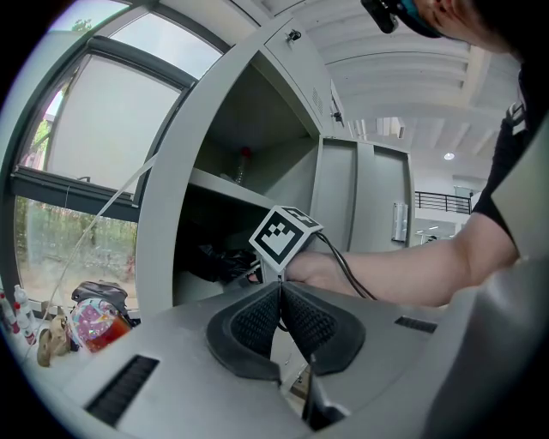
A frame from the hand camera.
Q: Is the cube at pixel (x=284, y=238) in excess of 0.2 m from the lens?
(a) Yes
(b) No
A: b
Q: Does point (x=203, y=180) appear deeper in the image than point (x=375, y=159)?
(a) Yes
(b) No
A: b
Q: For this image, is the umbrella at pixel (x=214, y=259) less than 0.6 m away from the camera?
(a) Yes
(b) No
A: a
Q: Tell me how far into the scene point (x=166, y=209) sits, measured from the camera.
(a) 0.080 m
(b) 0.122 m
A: a
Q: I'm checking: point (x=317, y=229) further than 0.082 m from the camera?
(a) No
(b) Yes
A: b
